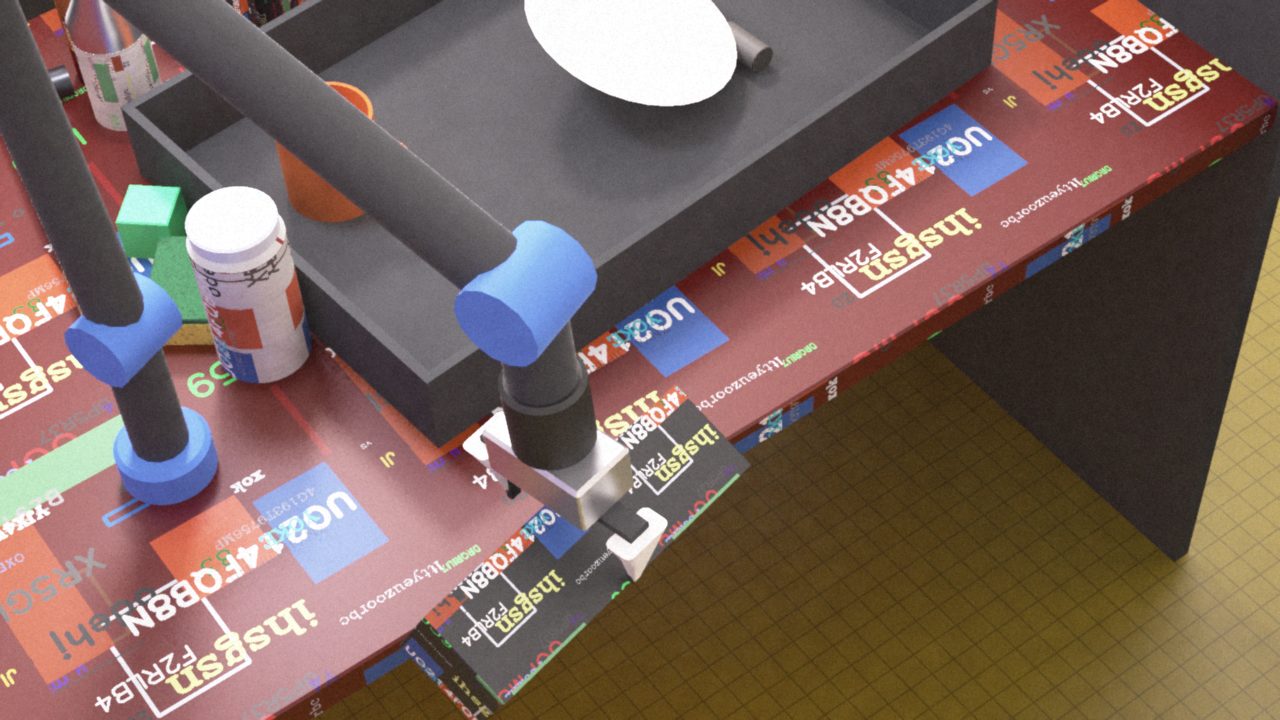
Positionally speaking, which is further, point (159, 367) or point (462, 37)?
point (462, 37)

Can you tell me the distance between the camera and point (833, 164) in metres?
1.774

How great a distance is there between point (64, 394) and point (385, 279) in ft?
0.855

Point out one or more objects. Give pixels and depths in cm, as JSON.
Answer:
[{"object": "cylinder", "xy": [750, 49], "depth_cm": 184.7}, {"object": "block", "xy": [150, 218], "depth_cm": 172.3}]

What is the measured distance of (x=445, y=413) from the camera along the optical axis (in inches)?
62.81

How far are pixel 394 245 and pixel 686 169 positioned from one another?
0.246 metres

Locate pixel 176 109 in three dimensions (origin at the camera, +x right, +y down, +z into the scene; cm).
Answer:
(-38.0, -20.5, 179.2)

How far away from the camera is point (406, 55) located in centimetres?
189.4

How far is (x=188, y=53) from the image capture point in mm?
1166

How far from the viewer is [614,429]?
5.315ft

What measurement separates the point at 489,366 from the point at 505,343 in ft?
1.420

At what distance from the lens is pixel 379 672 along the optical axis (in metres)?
1.518

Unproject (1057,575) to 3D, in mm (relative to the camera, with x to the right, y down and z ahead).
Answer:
(439, 227, 2301)

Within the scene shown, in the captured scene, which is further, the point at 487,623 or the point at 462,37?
the point at 462,37

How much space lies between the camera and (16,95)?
1.321 meters

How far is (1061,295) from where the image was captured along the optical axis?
2.236 metres

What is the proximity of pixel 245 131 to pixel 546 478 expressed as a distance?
693 mm

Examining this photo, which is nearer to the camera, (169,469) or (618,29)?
(169,469)
